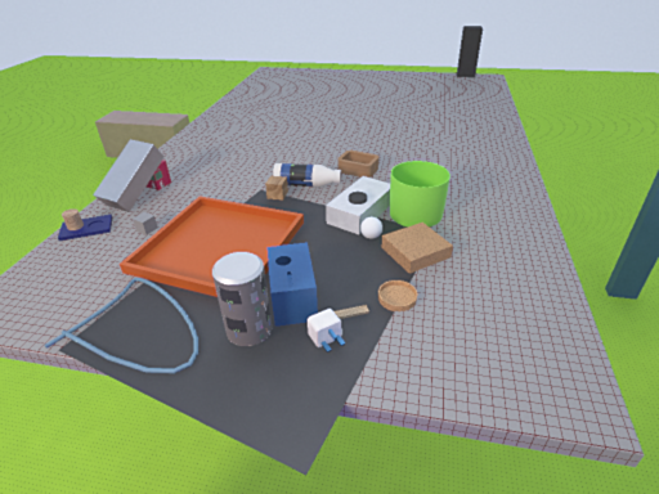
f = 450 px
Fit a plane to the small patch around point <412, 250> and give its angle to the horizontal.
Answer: 1 degree.
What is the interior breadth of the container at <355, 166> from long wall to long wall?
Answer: 4.8 cm.
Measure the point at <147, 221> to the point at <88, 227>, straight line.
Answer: 12.8 cm.
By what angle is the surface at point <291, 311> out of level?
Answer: 90 degrees.
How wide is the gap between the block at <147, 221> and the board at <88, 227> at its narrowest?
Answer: 5.0 cm.
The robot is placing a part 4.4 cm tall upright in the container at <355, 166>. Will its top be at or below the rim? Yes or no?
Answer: No.
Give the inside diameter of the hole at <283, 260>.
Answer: 2.4 cm.
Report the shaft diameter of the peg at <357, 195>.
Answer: 3.7 cm.
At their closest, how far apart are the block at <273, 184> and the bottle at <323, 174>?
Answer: 0.9 cm.
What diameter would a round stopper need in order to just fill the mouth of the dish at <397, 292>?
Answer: 5.7 cm.
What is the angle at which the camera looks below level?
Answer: 36 degrees.
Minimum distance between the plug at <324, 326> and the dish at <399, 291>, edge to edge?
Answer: 8.7 cm.
